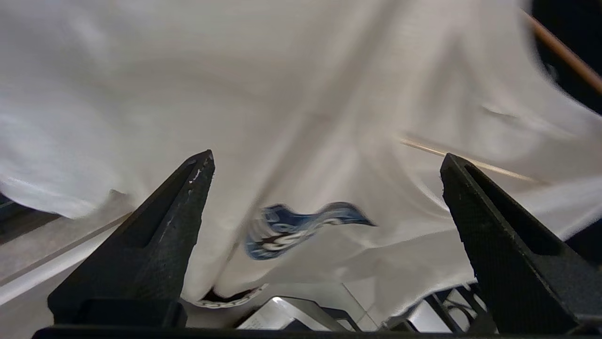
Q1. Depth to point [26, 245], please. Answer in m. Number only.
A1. 0.740

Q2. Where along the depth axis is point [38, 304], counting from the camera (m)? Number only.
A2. 0.849

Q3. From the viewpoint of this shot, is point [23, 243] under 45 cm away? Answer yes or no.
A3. no

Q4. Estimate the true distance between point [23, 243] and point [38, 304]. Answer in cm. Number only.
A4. 23.3

